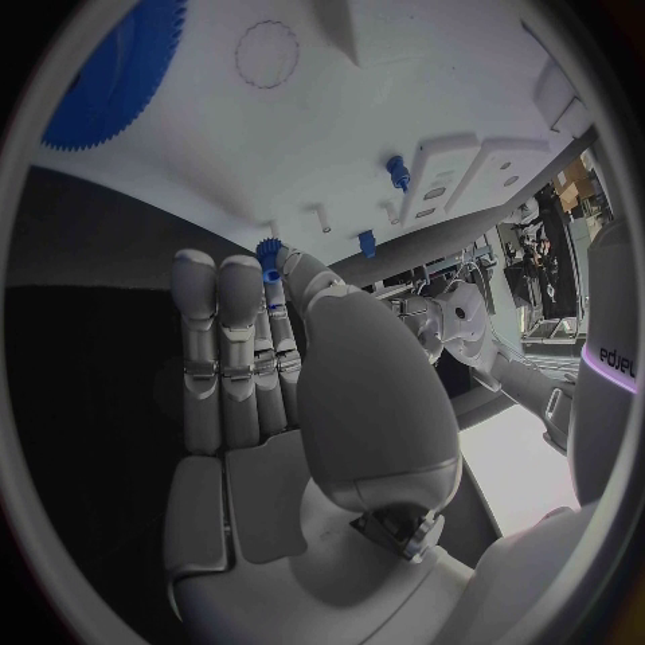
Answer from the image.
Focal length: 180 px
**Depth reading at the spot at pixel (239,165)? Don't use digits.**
Three inches

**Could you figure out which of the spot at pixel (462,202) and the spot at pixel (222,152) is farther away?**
The spot at pixel (462,202)

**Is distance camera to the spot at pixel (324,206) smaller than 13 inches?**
Yes

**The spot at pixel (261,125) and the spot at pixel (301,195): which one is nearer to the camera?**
The spot at pixel (261,125)

